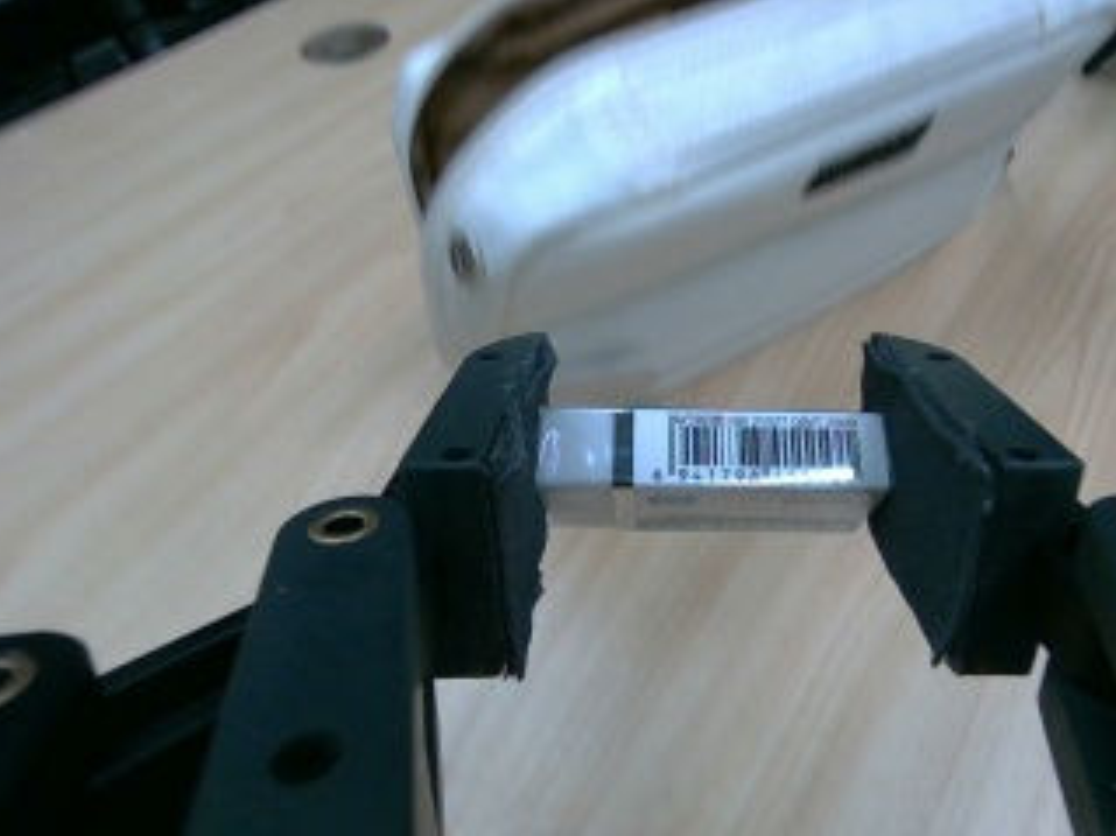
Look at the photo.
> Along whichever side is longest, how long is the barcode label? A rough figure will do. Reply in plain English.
Around 25 mm long.
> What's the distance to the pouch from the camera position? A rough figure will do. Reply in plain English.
Roughly 165 mm.
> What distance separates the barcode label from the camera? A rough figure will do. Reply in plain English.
92 mm, roughly.
